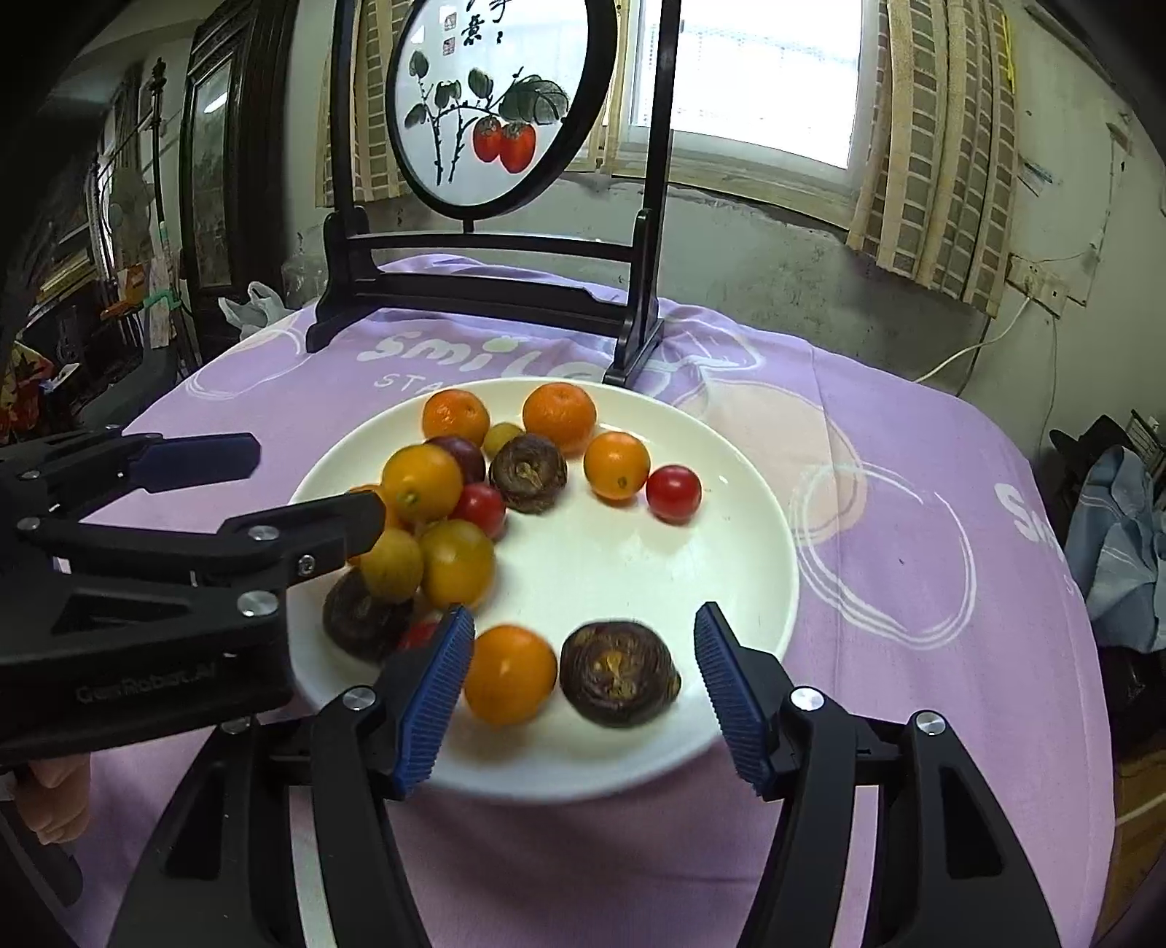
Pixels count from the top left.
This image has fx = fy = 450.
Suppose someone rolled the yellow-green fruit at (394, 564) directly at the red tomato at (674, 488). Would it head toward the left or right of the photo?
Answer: right
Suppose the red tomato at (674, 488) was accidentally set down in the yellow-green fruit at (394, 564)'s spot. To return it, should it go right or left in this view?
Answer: right
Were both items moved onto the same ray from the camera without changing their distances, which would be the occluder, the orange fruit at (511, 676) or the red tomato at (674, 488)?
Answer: the orange fruit
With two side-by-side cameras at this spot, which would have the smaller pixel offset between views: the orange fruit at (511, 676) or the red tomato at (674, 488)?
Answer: the red tomato
